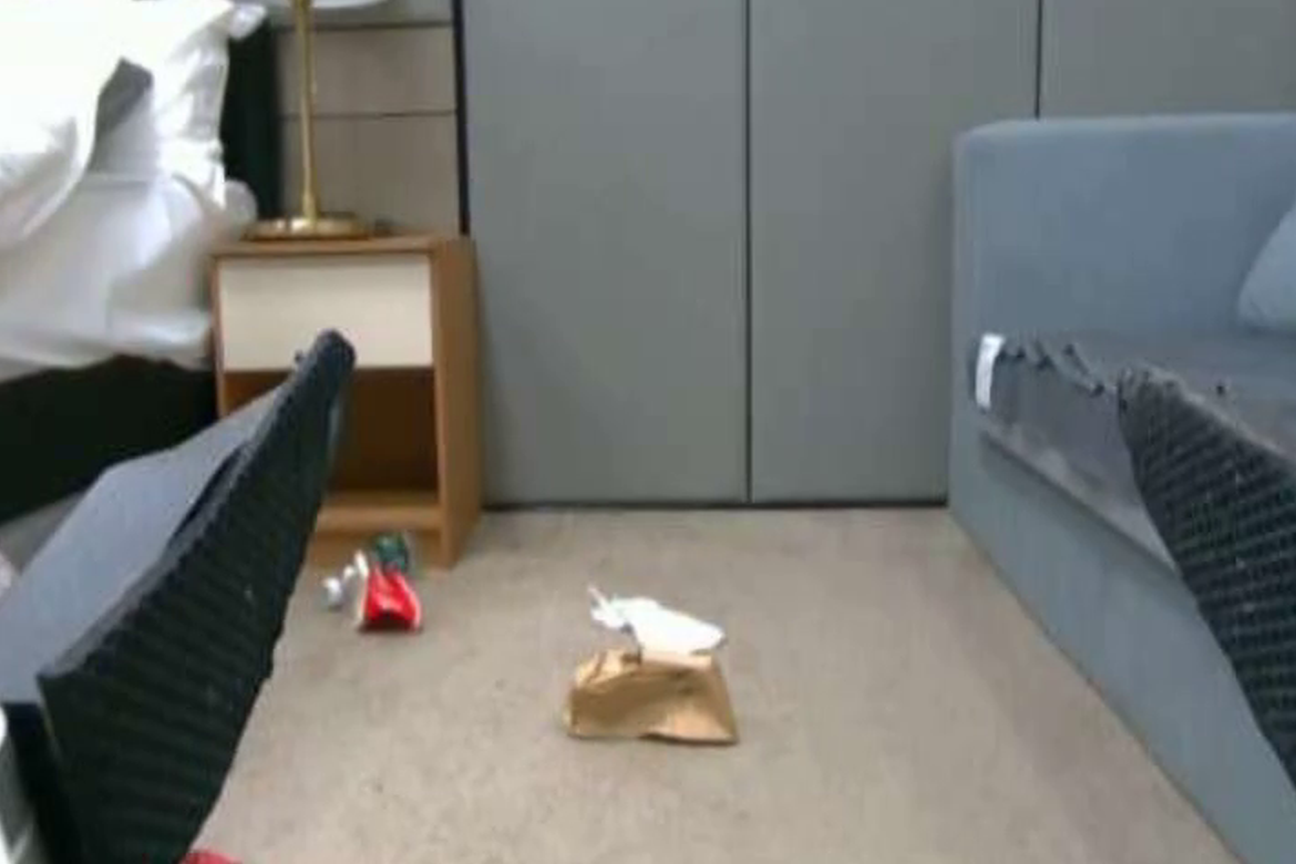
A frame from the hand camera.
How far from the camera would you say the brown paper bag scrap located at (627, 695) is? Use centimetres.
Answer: Roughly 101.9 cm
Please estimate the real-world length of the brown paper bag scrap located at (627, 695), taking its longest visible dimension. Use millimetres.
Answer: Roughly 182 mm
